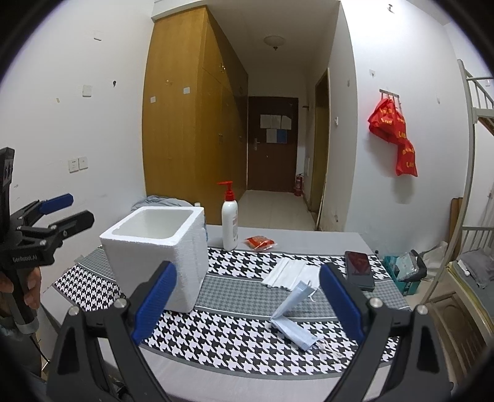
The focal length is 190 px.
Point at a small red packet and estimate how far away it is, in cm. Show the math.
Pixel: (259, 243)
Edge pixels: (248, 244), (274, 241)
Span in the image = √((274 − 248)² + (244 − 241)²) = 26 px
True span ≈ 7.6 cm
Depth = focal length × true span / span in the image = 190 × 7.6 / 26 = 55.5 cm
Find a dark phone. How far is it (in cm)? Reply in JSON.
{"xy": [359, 272], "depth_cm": 41.0}
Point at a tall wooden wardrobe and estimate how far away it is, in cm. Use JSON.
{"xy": [194, 102], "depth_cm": 133.8}
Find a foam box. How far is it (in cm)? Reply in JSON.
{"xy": [182, 240], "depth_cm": 29.0}
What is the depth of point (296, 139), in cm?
362.4
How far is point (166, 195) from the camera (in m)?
1.68
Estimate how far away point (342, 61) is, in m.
1.15
